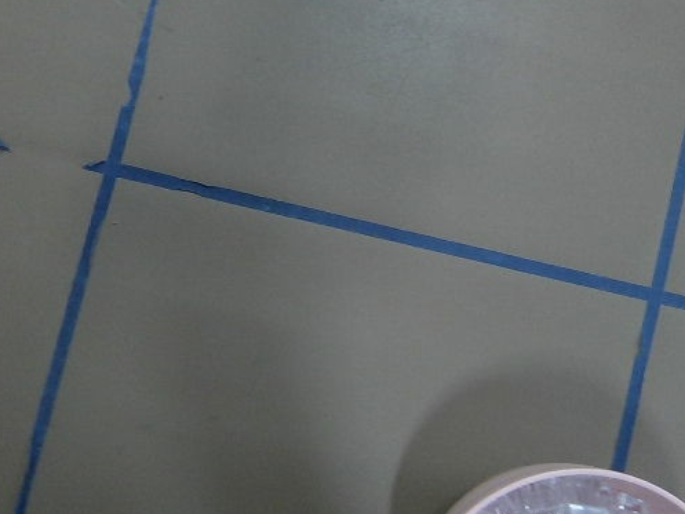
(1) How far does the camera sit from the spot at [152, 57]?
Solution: About 45.7 centimetres.
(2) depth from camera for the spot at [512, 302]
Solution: About 45.7 centimetres.
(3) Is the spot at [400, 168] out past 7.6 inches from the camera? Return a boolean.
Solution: True
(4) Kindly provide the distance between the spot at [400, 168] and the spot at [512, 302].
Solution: About 12.6 centimetres.
